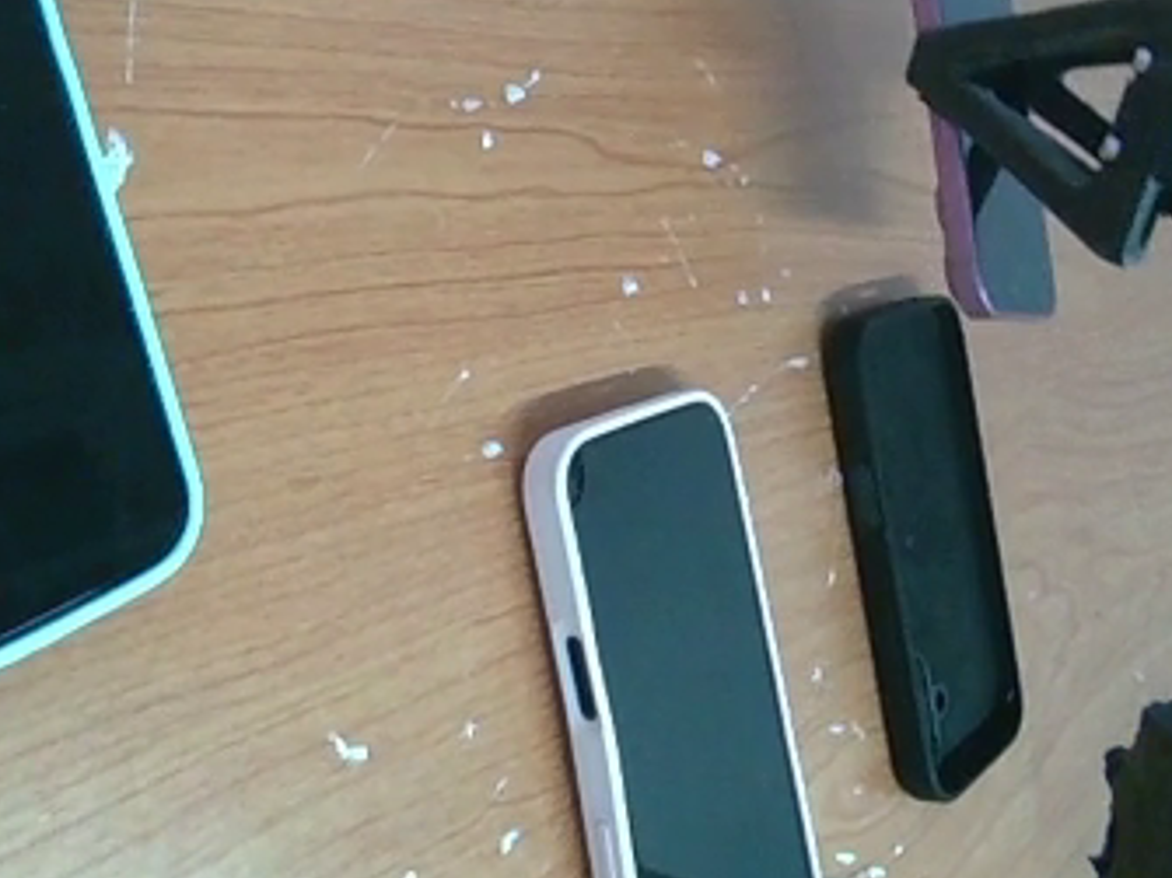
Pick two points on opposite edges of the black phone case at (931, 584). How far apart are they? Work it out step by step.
Actual size ≈ 15.4 cm
Edges: (886, 307), (964, 787)
Size in pixels = √((964 − 886)² + (787 − 307)²) = 486 px
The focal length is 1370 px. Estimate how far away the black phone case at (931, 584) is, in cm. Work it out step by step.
Distance = focal length × actual size ÷ size in pixels = 1370 × 15.4 ÷ 486 = 43.4 cm
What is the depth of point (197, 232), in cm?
25.6
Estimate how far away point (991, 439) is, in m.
0.493
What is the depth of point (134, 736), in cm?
23.4
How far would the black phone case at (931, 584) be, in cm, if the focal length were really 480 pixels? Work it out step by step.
Distance = focal length × actual size ÷ size in pixels = 480 × 15.4 ÷ 486 = 15.2 cm
